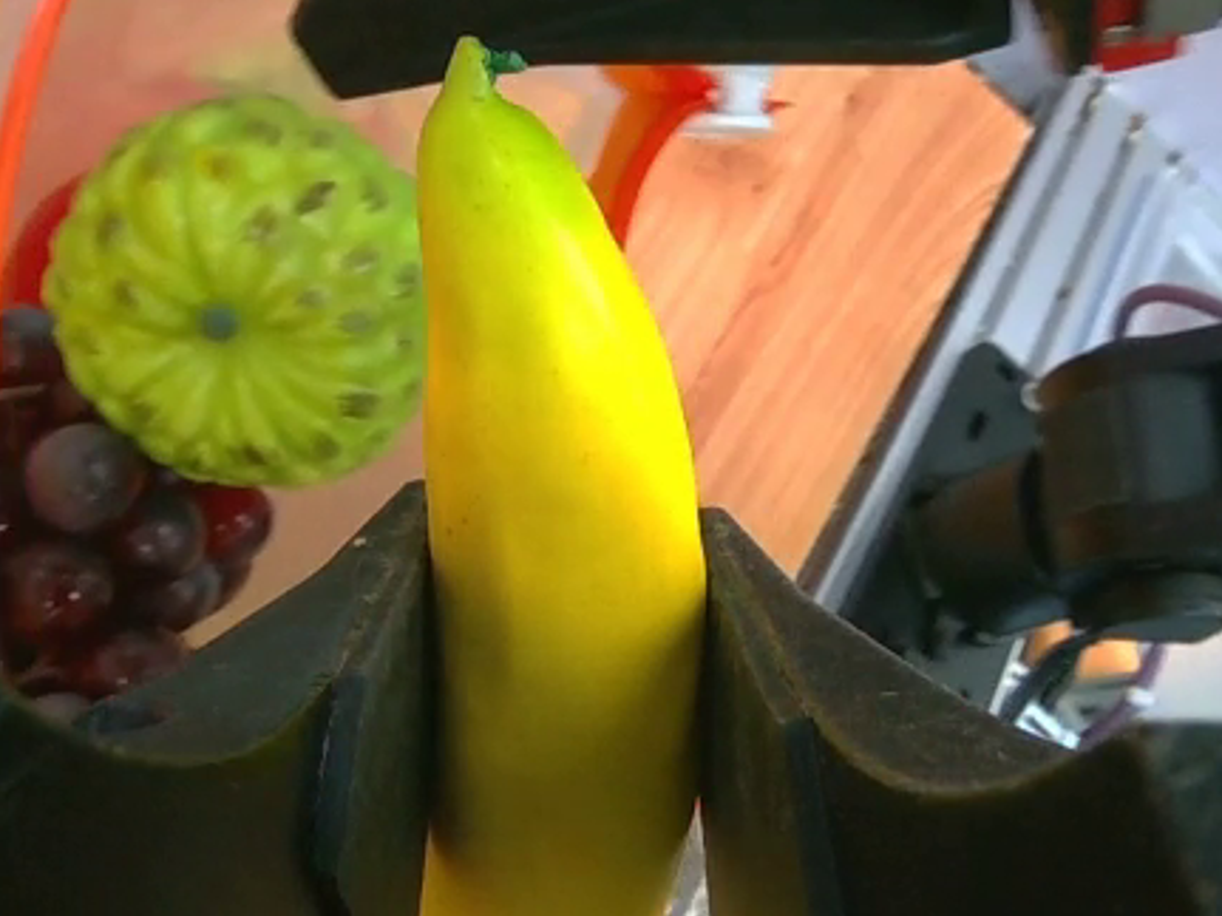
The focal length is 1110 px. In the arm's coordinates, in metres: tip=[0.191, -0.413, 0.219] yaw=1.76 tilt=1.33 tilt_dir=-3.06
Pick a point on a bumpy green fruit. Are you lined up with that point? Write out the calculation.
Bumpy green fruit: at (233, 299)
Where the gripper would land if lowered vertically: (570, 524)
Offset right in the image ~ -0.045 m
Offset up in the image ~ 0.048 m
Image right, in the arm's axes = (cos(yaw), sin(yaw)) = (cos(1.76), sin(1.76)) = (-0.188, 0.982)
Image up, in the arm's axes = (-sin(yaw), cos(yaw)) = (-0.982, -0.188)
Move = offset right * image right + offset up * image up = -0.045 * (-0.188, 0.982) + 0.048 * (-0.982, -0.188) = (-0.039, -0.053) m
Target = tip + move = (0.191, -0.413) + (-0.039, -0.053) = (0.152, -0.466) m
Distance to move = sqrt((-0.039)**2 + (-0.053)**2) = 0.066 m
Lined up (within 0.02 m)? 0.066 >= 0.02, so no
